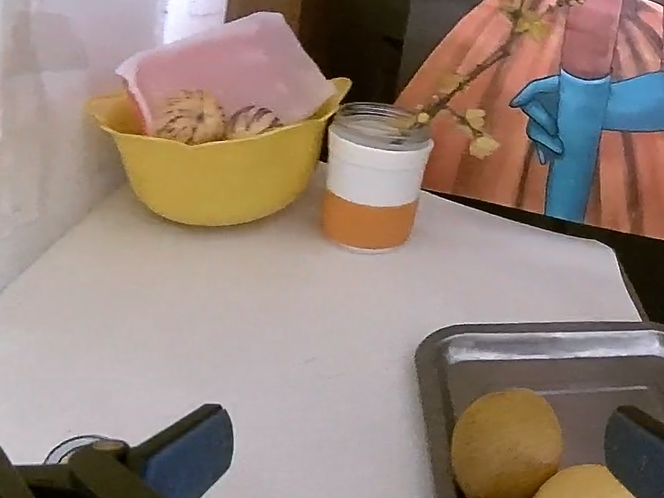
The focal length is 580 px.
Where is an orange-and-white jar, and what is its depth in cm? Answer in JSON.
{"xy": [376, 157], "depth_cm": 43.5}
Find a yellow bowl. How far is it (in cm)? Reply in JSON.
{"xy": [245, 179], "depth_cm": 42.0}
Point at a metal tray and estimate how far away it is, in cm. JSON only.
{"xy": [591, 370], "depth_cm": 37.4}
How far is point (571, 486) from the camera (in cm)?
23.2
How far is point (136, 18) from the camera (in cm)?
46.3
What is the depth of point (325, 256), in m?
0.465
